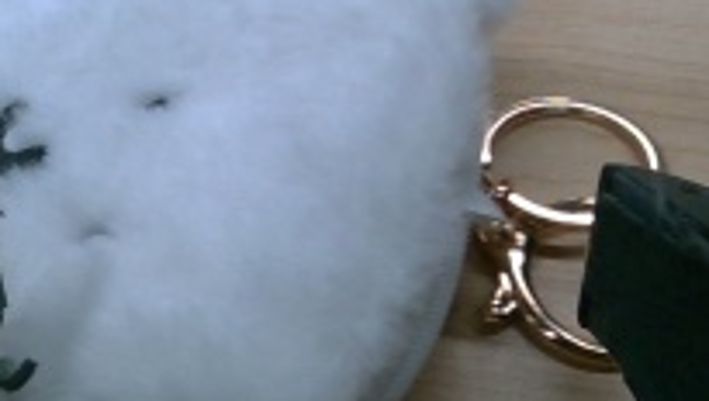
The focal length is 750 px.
Depth estimate for the surface at (340, 195), please. Answer in cm.
9.9 cm
Give me the depth of the surface at (271, 226). Answer in cm.
9.6 cm
Which is nearer in depth, the surface at (60, 129) or the surface at (641, 25)?
the surface at (60, 129)
Estimate the distance from the camera to the surface at (596, 316). Answer in cm.
9.8 cm
What is the distance between the surface at (60, 129) and the surface at (579, 350), measured point to point? Answer in cm.
8.6 cm
Distance, the surface at (596, 316) to the surface at (340, 195)? Answer in cm.
3.4 cm
How far into the scene is the surface at (579, 350), counting from the camera? Answer in cm.
12.2 cm
